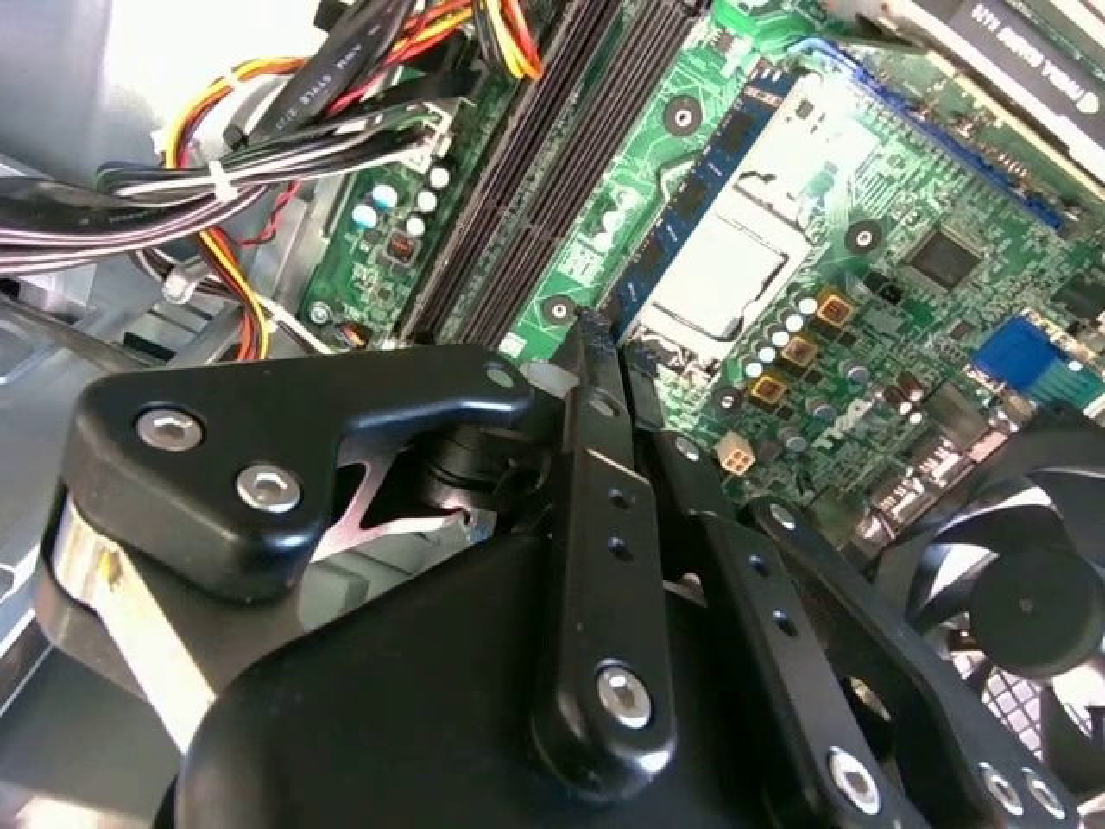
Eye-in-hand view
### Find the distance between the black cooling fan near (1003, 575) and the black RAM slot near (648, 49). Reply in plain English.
Best guess: 0.182m.

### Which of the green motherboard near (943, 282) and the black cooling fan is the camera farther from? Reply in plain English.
The green motherboard is deeper.

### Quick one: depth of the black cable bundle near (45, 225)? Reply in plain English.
Maybe 0.145m.

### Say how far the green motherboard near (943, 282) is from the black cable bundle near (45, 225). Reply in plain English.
They're about 0.260m apart.

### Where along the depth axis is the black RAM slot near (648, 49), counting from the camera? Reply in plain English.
I'd estimate 0.194m.

